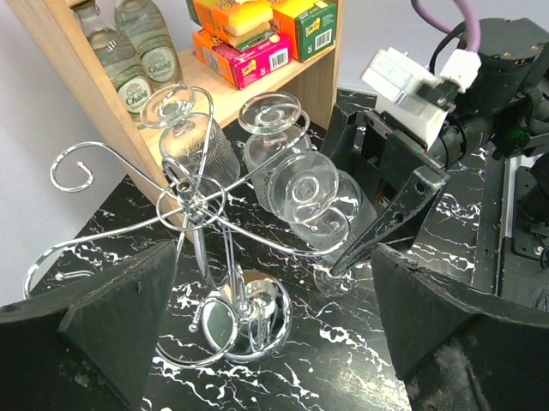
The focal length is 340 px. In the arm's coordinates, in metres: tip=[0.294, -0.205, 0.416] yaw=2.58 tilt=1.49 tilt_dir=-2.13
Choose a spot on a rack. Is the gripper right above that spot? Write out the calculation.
Rack: at (50, 21)
Spot straight below the gripper: (302, 387)
Error right in the picture ≈ -0.200 m
Error up in the picture ≈ 0.236 m
Picture right, in the arm's axes = (cos(yaw), sin(yaw)) = (cos(2.58), sin(2.58)) = (-0.846, 0.533)
Picture up, in the arm's axes = (-sin(yaw), cos(yaw)) = (-0.533, -0.846)
Move = error right * picture right + error up * picture up = -0.200 * (-0.846, 0.533) + 0.236 * (-0.533, -0.846) = (0.043, -0.306) m
New position = tip + move = (0.294, -0.205) + (0.043, -0.306) = (0.337, -0.511) m
Length of the move = sqrt(0.043^2 + (-0.306)^2) = 0.309 m
Lined up (within 0.02 m)? 0.309 >= 0.02, so no
